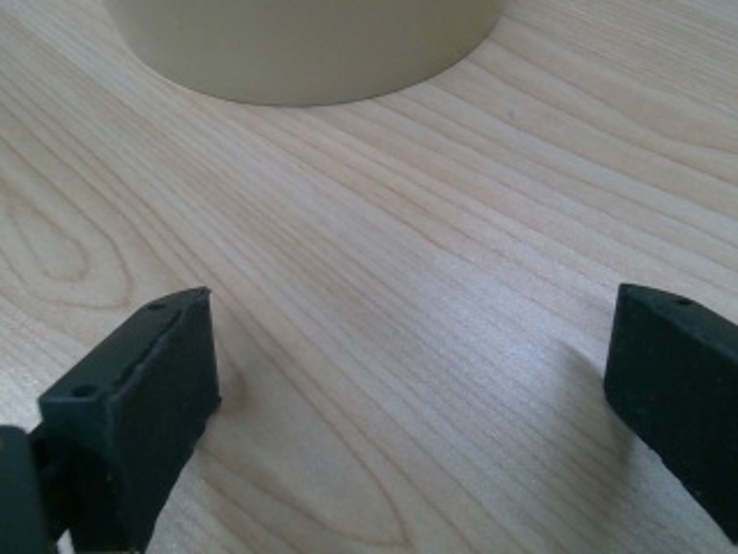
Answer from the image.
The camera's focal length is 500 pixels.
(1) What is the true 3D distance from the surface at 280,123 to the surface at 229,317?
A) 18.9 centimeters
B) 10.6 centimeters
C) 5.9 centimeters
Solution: C) 5.9 centimeters
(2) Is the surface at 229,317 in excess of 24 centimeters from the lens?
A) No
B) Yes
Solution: A) No
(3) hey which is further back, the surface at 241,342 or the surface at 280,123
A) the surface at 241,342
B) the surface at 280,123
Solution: B) the surface at 280,123
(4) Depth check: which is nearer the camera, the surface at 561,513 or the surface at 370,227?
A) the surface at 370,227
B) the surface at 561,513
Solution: B) the surface at 561,513
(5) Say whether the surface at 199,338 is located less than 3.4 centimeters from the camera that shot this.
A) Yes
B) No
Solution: B) No
